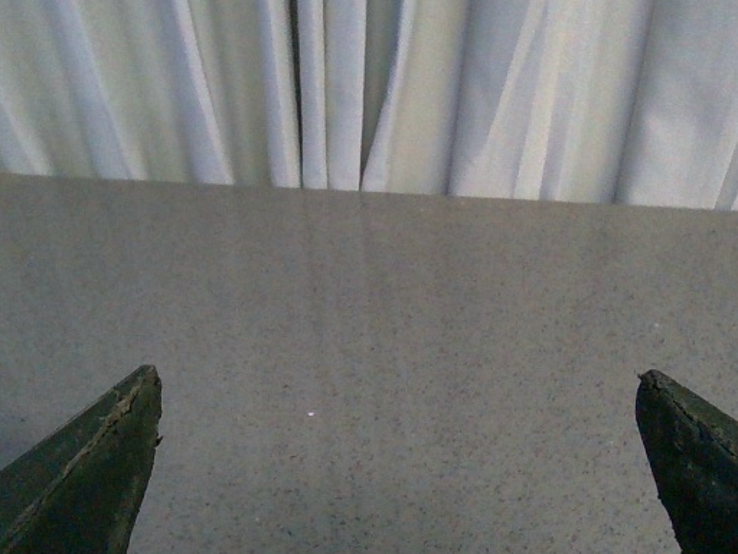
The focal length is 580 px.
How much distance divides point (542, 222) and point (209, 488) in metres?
0.426

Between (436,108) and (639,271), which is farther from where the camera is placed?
(436,108)

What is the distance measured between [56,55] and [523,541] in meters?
0.702

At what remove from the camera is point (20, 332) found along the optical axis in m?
0.470

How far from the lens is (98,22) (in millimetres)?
620

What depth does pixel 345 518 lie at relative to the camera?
32.6 cm

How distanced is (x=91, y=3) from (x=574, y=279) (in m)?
0.581

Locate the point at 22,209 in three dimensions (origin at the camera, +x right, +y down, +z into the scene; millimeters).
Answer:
(-410, -79, 660)

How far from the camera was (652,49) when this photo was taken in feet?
1.769

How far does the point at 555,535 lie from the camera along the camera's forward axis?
1.040 ft

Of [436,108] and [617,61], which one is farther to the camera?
[436,108]

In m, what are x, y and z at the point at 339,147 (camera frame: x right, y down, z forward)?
(-0.034, -0.146, 0.643)

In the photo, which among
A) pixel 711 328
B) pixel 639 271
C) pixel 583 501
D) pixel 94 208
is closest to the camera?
pixel 583 501

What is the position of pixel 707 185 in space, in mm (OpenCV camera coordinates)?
(344, -94, 587)

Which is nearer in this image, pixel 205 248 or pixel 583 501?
pixel 583 501

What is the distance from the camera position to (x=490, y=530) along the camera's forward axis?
12.60 inches

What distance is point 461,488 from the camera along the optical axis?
1.123 feet

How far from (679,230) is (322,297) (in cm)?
37.3

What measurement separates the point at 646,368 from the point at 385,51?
0.379 m

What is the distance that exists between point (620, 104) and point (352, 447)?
1.472ft

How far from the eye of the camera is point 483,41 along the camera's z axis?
0.543 meters

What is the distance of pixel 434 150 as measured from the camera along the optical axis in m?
0.651

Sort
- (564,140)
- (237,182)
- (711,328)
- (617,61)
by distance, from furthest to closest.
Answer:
1. (237,182)
2. (564,140)
3. (617,61)
4. (711,328)
